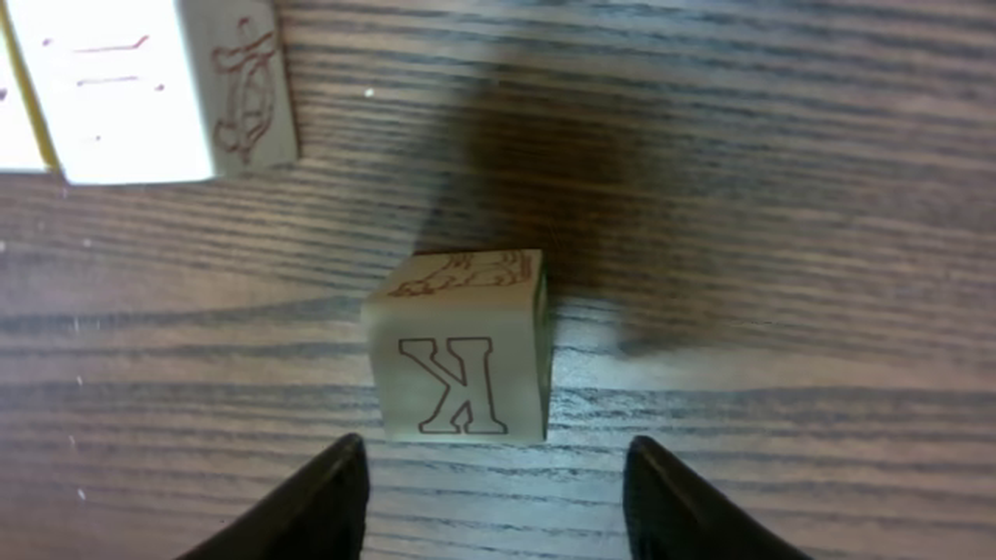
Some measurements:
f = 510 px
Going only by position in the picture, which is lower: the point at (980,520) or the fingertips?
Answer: the point at (980,520)
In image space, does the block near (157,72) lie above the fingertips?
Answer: yes
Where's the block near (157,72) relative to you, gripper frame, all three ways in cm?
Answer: left by 5.2 centimeters, then up by 6.8 centimeters, then forward by 1.1 centimeters
